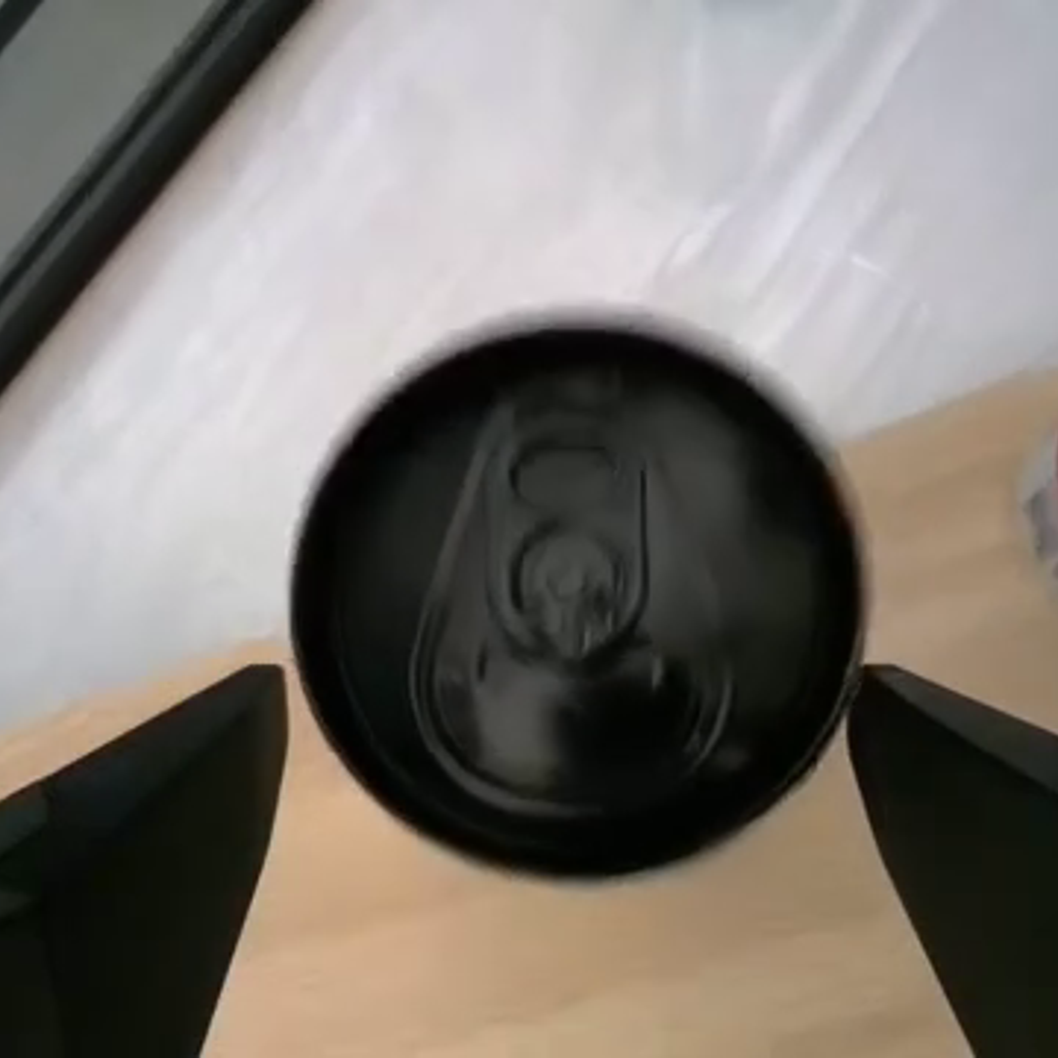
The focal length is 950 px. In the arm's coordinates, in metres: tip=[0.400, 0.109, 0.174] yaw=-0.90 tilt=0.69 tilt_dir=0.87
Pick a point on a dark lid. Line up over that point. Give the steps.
Dark lid: pixel (577, 601)
Spot straight below the gripper: (559, 703)
Error right in the image ≈ 0.004 m
Error up in the image ≈ 0.006 m
Image right, in the arm's axes = (cos(yaw), sin(yaw)) = (cos(-0.90), sin(-0.90)) = (0.622, -0.783)
Image up, in the arm's axes = (-sin(yaw), cos(yaw)) = (0.783, 0.622)
Move = error right · image right + error up · image up = 0.004 · (0.622, -0.783) + 0.006 · (0.783, 0.622) = (0.007, 0.001) m
New position = tip + move = (0.400, 0.109) + (0.007, 0.001) = (0.407, 0.110) m
Length of the move = √(0.007² + 0.001²) = 0.007 m
Lined up before moving (within 0.02 m)? 0.007 < 0.02, so yes
